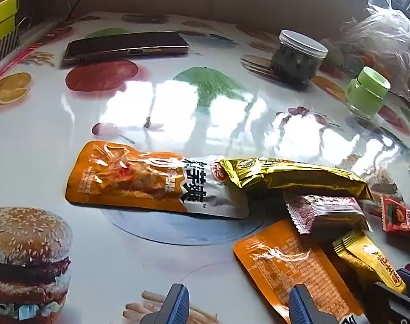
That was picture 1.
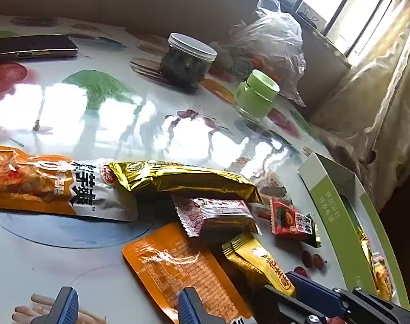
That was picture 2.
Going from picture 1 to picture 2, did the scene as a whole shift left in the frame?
Yes.
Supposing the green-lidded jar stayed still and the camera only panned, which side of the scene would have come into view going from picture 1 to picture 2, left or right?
Right.
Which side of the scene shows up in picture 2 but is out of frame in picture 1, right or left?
Right.
